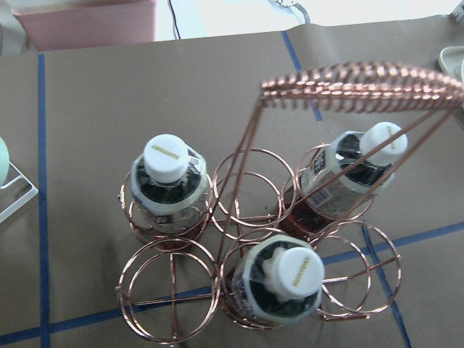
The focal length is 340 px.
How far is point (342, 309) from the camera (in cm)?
40.9
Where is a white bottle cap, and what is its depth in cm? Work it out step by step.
Position in the image: (167, 151)
Opposite edges: (163, 134), (169, 182)
Apparent span = √((169 − 163)² + (182 − 134)²) = 48 px
Real span ≈ 3.3 cm
Distance from the camera = focal length × real span ÷ apparent span = 340 × 3.3 ÷ 48 = 23.4 cm
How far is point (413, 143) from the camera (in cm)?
53.2
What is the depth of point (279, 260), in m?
0.227
